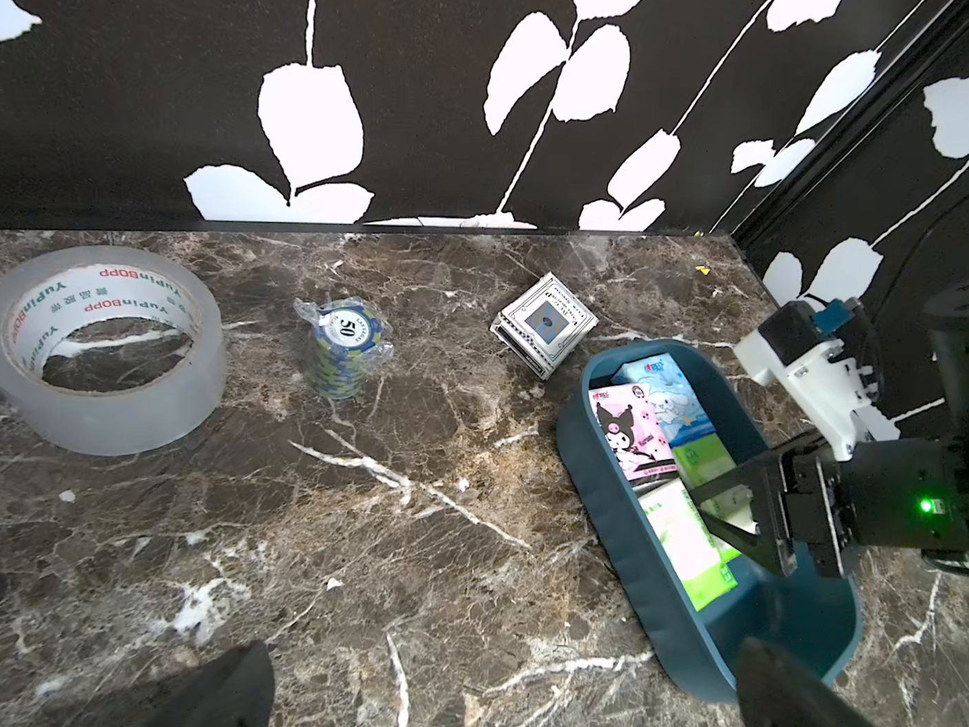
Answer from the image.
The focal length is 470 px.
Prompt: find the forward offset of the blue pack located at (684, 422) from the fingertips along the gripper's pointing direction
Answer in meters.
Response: 0.256 meters

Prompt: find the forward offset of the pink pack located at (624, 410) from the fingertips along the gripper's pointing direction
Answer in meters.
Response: 0.240 meters

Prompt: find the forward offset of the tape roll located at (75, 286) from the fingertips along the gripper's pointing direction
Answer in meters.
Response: 0.190 meters

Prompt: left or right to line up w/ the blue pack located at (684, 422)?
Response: right

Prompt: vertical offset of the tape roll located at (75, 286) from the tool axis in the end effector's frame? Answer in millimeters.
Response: up 27 millimeters

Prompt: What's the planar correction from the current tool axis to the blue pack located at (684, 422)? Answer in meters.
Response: right 0.134 meters, then down 0.089 meters

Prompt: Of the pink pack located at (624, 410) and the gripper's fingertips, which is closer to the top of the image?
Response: the pink pack located at (624, 410)

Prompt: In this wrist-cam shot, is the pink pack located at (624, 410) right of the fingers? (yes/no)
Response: yes

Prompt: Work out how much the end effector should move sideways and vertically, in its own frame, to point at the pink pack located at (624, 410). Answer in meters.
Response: right 0.081 meters, then down 0.071 meters

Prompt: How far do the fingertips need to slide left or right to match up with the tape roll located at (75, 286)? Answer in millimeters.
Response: left 238 millimeters

